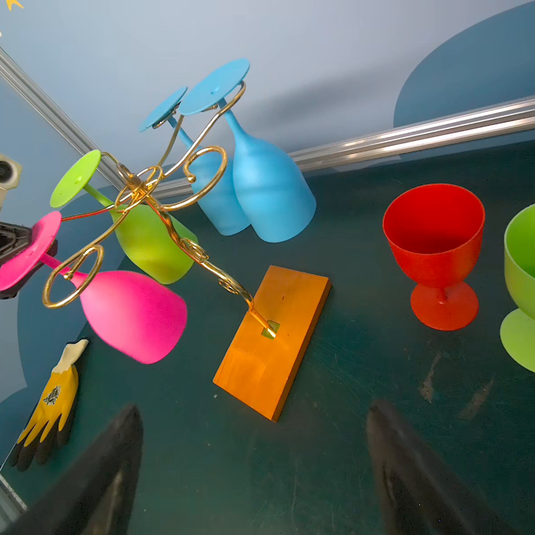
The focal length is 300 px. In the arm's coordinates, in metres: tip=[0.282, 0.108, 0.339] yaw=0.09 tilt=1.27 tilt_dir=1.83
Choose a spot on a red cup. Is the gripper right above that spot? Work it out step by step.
Red cup: pixel (434, 218)
Going straight down, the gripper lands at: (403, 519)
Gap right in the picture ≈ 0.126 m
Gap up in the picture ≈ 0.226 m
Picture right, in the arm's axes = (cos(yaw), sin(yaw)) = (cos(0.09), sin(0.09)) = (0.996, 0.090)
Picture up, in the arm's axes = (-sin(yaw), cos(yaw)) = (-0.090, 0.996)
Move = gap right * picture right + gap up * picture up = 0.126 * (0.996, 0.090) + 0.226 * (-0.090, 0.996) = (0.105, 0.236) m
Target = tip + move = (0.282, 0.108) + (0.105, 0.236) = (0.387, 0.344) m
Distance to move = sqrt(0.105^2 + 0.236^2) = 0.258 m
Lined up (within 0.02 m)? 0.258 >= 0.02, so no
